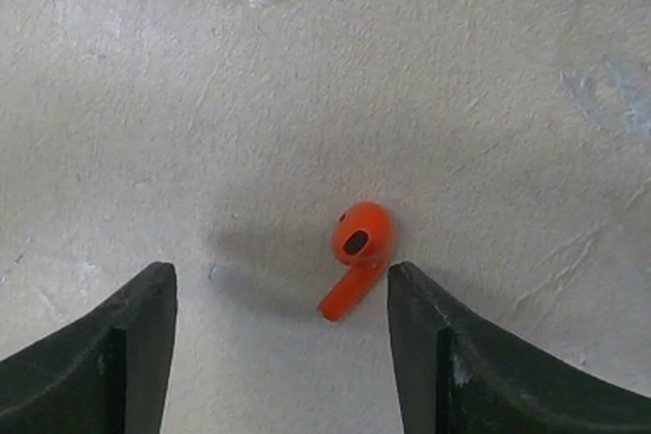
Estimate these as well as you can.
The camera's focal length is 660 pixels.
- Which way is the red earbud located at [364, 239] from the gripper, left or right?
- right
